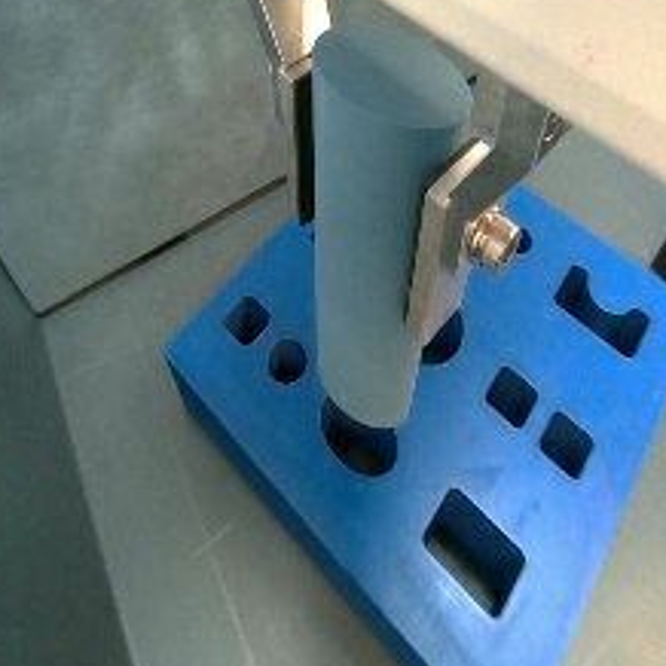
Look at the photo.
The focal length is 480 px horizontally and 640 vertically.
(1) The point at (41, 438) and the point at (117, 258): which one is nearer to the camera? Use a full sentence.
Solution: When the point at (41, 438) and the point at (117, 258) are compared by distance to the camera, the closer is the point at (41, 438).
(2) is the point at (288, 413) further away than 410 mm from cam
Solution: No
(3) Compute the depth of the point at (157, 349) in camera coordinates. [mm] Use a full sentence.
Solution: As far as I can tell, the point at (157, 349) is 335 mm from the camera.
(4) need distance the point at (157, 349) to the point at (87, 294)
[mm] Use a full sentence.
Solution: distance from the point at (157, 349) to the point at (87, 294) is roughly 71 mm
(5) The point at (426, 99) closer than the point at (520, 4)?
Solution: No
